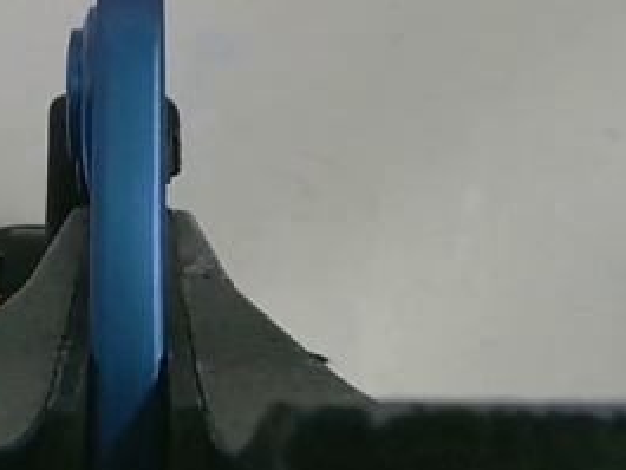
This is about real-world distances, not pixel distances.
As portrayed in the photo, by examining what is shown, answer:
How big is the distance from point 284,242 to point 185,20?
107 millimetres

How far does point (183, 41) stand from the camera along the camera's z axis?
0.393m

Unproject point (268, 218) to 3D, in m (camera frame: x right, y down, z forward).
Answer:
(-0.019, -0.007, 0.379)

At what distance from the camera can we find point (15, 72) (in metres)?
0.370

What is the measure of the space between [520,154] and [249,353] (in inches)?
13.48

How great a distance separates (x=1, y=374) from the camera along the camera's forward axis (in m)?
0.080

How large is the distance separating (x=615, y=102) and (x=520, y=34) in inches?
1.98

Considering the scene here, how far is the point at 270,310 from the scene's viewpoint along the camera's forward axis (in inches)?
14.52

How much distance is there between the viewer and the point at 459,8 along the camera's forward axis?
432 millimetres

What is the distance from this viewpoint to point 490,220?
40.3 cm

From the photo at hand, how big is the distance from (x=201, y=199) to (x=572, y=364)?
0.159 metres

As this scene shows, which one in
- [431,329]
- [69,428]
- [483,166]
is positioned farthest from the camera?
[483,166]

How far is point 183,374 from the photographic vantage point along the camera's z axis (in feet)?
0.276

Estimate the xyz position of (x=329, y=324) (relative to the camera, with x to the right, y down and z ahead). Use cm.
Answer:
(0.5, 3.4, 37.3)

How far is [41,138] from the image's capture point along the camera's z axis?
365 millimetres

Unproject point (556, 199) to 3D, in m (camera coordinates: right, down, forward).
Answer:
(0.100, -0.016, 0.414)

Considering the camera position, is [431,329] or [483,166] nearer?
[431,329]

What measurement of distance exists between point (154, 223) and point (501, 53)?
14.00 inches

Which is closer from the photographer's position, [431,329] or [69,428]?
[69,428]

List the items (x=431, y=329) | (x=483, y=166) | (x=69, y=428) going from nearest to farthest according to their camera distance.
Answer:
(x=69, y=428)
(x=431, y=329)
(x=483, y=166)

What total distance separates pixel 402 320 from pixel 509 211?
0.068m

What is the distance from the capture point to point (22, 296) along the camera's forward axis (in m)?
0.102
